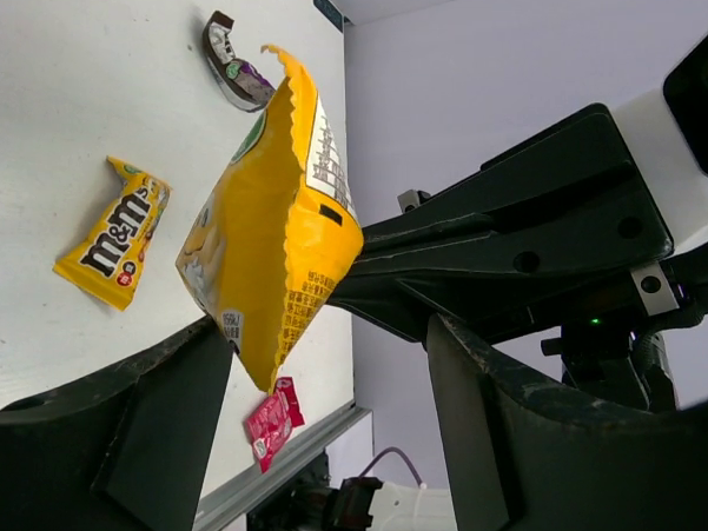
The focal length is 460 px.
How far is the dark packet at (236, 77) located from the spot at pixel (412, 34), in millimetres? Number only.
463
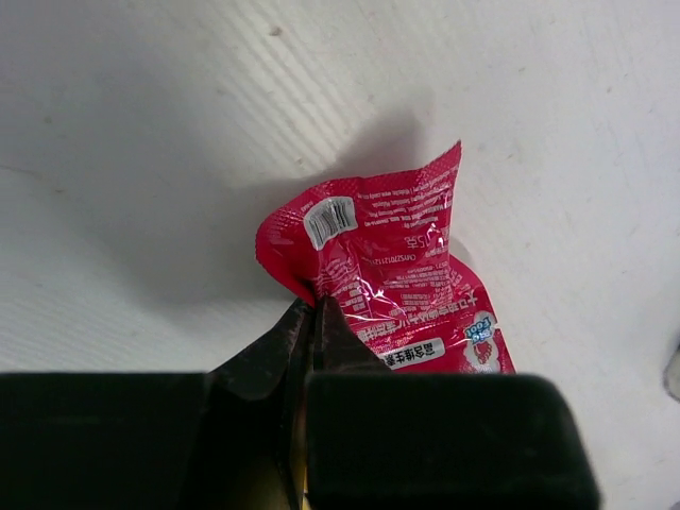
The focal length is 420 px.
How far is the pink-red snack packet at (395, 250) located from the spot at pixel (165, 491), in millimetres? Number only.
118
